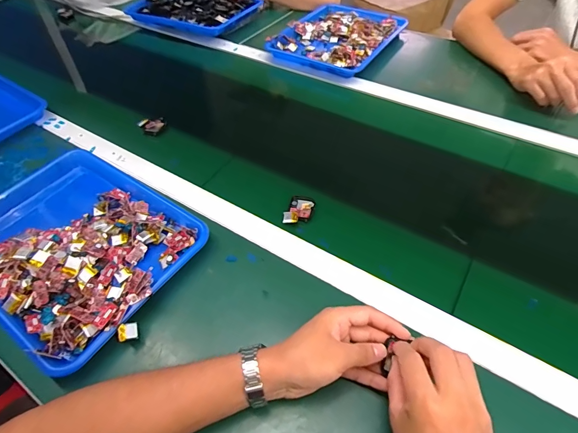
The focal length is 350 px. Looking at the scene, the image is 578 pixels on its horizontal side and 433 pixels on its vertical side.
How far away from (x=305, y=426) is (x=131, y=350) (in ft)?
0.754

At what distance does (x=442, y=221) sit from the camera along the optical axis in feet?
3.834

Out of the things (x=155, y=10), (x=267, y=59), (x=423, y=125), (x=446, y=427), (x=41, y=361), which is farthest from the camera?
(x=423, y=125)

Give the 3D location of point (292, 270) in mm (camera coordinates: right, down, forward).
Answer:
(5, 74, 479)

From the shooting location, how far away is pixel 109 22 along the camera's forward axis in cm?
105.5

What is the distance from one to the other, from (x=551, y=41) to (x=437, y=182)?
0.502 metres

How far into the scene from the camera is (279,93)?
1290mm

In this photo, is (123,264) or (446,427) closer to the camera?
(446,427)

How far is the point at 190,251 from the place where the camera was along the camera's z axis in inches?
18.29

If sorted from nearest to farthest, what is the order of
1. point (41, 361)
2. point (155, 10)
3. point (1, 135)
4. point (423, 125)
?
point (41, 361) → point (1, 135) → point (155, 10) → point (423, 125)

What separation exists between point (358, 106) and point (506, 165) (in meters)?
0.472

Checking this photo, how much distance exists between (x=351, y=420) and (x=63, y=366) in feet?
1.028

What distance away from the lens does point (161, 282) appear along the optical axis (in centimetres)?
44.0

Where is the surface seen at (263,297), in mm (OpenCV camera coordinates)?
(-33, 105, 458)

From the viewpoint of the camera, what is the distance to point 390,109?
3.756 feet

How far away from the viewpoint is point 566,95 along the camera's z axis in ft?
2.100

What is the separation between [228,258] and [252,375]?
0.186 meters

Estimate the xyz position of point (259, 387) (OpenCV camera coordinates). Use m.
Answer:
(-0.028, 0.160, 0.329)

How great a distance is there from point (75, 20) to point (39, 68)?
17.7 cm

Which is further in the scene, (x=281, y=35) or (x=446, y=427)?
(x=281, y=35)

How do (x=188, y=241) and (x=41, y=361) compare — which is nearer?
(x=41, y=361)

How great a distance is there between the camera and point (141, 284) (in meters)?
0.426

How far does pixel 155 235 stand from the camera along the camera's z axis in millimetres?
489
